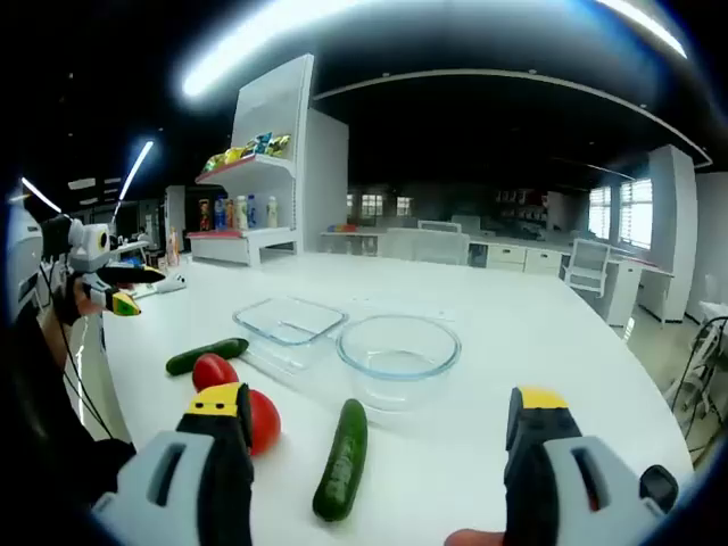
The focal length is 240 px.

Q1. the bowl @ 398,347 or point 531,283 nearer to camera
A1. The bowl @ 398,347.

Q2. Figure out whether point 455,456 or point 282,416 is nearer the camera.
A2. Point 455,456.

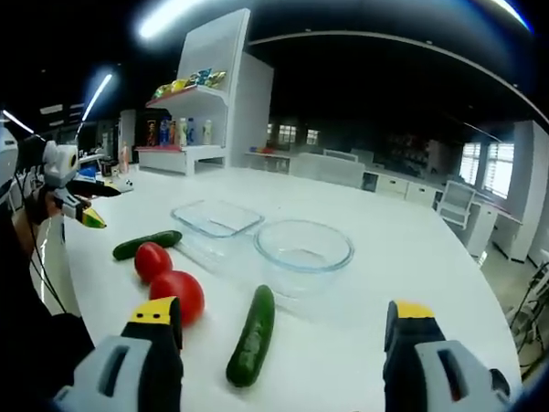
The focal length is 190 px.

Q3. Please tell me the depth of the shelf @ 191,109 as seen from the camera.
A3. 126.2 cm.

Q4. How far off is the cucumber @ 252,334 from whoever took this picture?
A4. 16.9 cm.

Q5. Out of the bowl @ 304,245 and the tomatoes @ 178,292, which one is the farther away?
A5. The bowl.

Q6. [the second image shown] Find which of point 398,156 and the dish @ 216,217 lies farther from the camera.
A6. Point 398,156.

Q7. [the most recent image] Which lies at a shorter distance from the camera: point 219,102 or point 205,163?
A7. Point 219,102.

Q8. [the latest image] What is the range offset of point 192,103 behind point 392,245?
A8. 73.6 cm.

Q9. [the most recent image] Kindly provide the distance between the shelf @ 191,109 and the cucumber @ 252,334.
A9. 154.2 cm.

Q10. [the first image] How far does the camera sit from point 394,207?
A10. 378.5 cm.

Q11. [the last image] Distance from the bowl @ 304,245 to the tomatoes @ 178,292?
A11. 27.6 cm.

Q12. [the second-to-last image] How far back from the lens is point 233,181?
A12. 125.4 cm.

